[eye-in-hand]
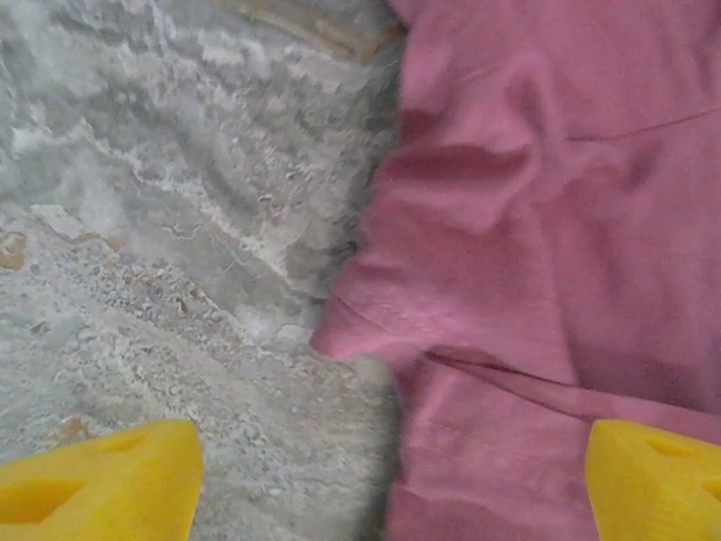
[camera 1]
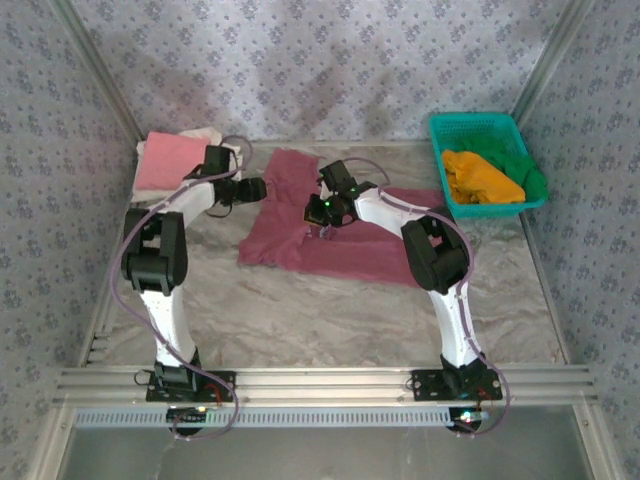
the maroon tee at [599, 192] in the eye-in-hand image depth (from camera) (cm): 18.0
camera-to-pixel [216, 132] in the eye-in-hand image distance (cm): 14.5
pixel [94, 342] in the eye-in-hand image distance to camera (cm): 13.4
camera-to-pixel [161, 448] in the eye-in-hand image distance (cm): 8.2
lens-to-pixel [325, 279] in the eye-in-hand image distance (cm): 15.1
